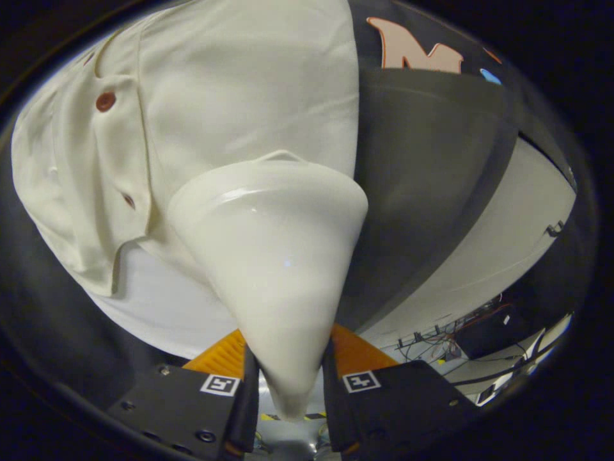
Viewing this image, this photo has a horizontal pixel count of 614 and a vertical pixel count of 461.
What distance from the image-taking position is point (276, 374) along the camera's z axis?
0.093 m

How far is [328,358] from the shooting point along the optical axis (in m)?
0.092

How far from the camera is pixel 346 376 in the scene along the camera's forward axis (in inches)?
2.72

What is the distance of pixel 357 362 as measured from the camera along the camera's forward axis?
0.085 m

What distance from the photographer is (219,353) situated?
0.092m

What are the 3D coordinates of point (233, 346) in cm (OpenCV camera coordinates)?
(-4.5, 8.3, 10.3)

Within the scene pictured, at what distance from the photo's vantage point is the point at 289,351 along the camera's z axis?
9.3 cm

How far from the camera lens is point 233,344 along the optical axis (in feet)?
0.345

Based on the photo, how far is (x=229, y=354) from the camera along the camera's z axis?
9.3 centimetres

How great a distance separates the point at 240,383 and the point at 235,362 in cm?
2.5

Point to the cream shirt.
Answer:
(198, 97)

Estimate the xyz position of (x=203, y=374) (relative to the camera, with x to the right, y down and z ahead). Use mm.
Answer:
(-47, 77, 63)
